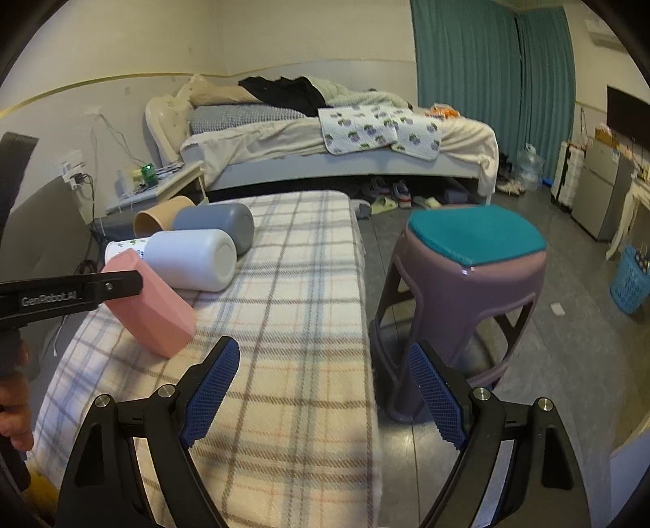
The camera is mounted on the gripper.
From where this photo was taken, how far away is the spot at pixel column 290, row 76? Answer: 204.3 centimeters
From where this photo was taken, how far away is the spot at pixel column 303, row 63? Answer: 195.0 centimeters
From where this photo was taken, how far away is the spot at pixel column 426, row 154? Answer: 119.6 centimeters
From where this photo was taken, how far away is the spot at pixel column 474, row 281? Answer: 33.5 centimeters
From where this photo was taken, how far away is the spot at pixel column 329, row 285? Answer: 26.3 centimeters
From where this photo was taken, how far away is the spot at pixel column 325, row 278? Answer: 27.3 centimeters
